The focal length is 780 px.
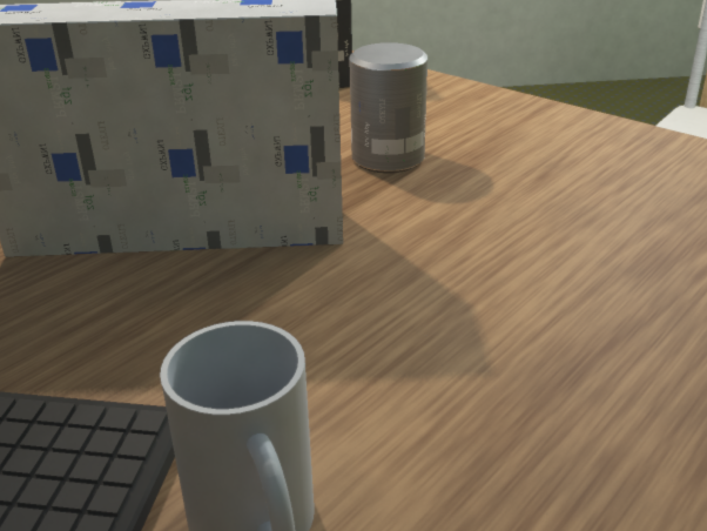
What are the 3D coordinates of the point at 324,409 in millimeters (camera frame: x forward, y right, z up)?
(483, -18, -88)

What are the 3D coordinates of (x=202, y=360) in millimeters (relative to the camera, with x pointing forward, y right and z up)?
(391, -75, -47)

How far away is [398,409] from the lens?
482mm

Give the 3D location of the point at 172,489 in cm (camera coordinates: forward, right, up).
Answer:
(43.3, -9.9, -12.2)

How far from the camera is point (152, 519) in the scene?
0.42 meters

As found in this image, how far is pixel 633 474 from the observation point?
43.6 centimetres

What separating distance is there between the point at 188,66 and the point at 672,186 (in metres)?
0.46

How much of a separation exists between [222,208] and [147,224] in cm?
6.3

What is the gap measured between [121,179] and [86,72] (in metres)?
0.09

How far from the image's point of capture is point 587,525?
407 mm

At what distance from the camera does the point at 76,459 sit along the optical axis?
0.43m

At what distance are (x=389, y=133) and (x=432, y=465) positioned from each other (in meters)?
0.38

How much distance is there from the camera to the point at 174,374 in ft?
1.23

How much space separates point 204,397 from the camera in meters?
0.40

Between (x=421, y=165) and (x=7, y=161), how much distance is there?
1.241 ft

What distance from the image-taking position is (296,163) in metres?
0.61

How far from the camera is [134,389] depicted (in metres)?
0.50
